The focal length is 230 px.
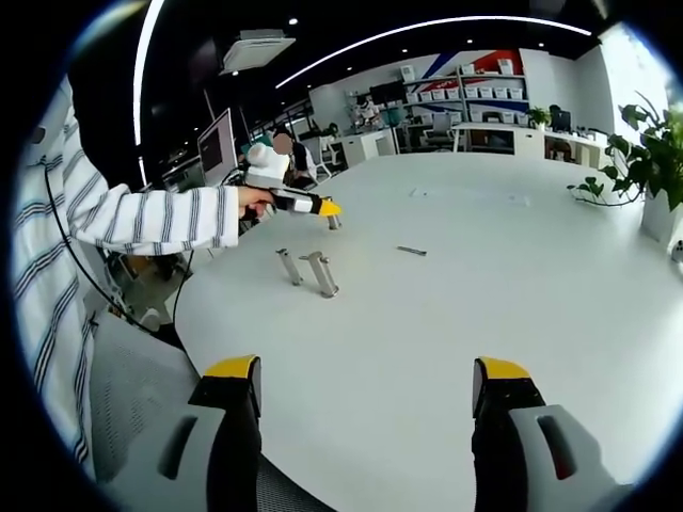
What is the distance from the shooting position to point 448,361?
0.191m

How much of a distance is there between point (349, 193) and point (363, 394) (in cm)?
60.9

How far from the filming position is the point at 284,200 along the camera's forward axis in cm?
35.5

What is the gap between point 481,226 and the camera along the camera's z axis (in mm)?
364

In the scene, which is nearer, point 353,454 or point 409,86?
point 353,454

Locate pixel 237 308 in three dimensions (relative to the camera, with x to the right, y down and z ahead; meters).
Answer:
(-0.204, 0.082, 0.342)

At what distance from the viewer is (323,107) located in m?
5.095

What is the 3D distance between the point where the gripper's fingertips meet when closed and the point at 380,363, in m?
0.098

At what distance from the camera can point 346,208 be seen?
585 millimetres

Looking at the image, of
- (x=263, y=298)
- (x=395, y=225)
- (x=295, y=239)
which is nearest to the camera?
(x=263, y=298)

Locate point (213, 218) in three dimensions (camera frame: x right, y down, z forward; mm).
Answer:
(-229, -68, 306)

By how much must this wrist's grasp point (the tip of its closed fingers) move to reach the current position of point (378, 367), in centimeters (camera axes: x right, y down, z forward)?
(1.8, 4.5, 8.2)

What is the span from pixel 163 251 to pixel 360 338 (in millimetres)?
325

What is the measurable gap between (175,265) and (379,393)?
3.820 meters

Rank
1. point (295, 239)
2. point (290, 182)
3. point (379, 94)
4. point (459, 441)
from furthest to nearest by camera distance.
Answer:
point (379, 94) → point (290, 182) → point (295, 239) → point (459, 441)

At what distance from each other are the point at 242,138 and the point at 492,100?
479.9 cm

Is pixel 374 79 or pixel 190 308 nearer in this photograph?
pixel 190 308

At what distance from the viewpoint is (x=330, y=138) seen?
11.910 ft

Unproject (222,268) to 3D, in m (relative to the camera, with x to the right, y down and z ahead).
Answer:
(-0.335, 0.019, 0.493)

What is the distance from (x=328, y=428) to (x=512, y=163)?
0.948 m

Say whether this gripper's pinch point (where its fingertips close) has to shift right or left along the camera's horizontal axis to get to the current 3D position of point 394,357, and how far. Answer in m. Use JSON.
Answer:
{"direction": "right", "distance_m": 0.034}

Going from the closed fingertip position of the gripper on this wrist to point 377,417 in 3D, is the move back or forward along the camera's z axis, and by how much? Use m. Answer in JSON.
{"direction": "forward", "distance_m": 0.038}

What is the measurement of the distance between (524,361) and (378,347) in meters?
0.157

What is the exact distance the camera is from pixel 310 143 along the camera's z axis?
2525mm

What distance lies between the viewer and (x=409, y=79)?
3949 mm

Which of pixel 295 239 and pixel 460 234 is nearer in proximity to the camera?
pixel 460 234

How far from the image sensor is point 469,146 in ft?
13.408
